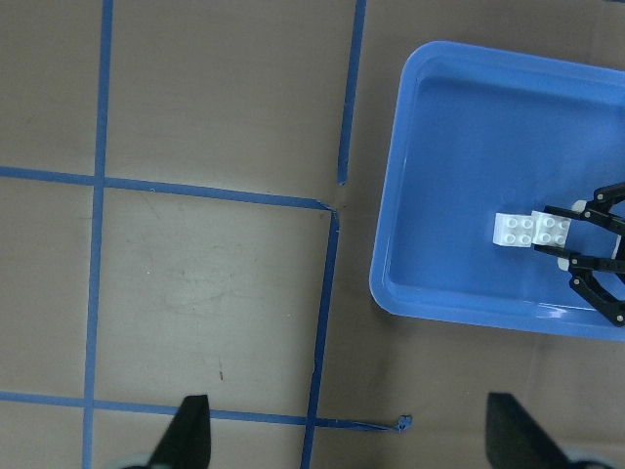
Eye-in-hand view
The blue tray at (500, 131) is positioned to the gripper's right.
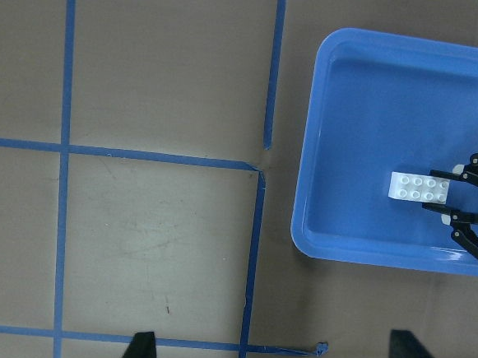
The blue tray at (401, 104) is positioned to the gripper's right.
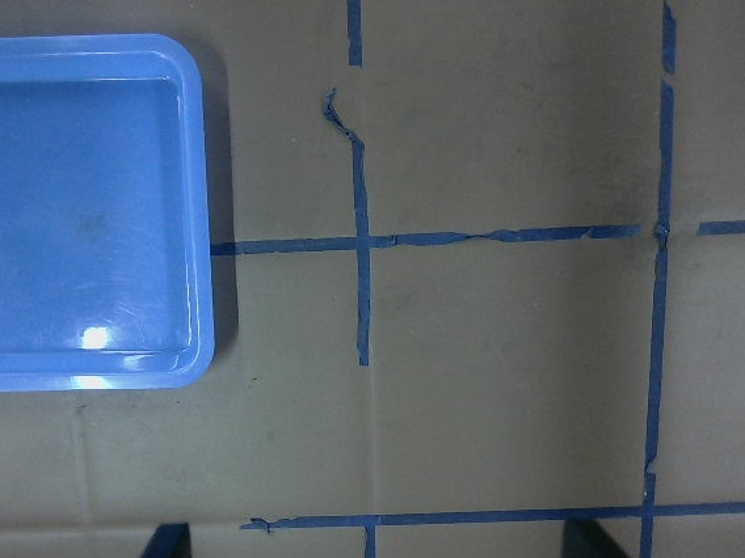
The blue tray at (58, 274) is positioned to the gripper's left.
